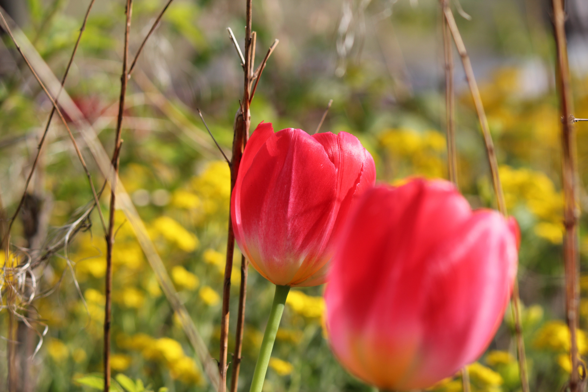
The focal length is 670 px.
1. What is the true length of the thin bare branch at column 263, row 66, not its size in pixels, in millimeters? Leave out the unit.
28
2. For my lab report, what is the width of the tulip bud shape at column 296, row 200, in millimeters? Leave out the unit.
59
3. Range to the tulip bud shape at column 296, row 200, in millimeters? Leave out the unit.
251
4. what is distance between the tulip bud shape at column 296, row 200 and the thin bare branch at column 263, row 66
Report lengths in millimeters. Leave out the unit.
63
